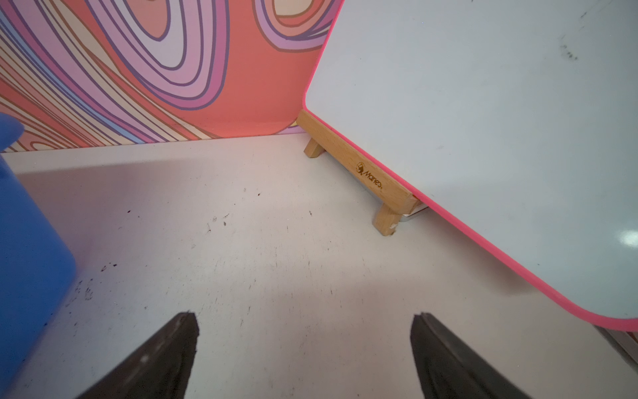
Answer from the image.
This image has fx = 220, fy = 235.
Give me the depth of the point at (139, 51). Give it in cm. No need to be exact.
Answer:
~34 cm.
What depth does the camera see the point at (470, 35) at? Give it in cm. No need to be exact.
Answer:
~18 cm.
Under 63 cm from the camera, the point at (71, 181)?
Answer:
Yes.
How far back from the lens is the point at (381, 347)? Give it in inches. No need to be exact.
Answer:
~6 in.
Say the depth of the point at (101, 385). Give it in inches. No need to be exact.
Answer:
~3 in.
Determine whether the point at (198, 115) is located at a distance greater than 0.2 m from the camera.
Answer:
Yes.
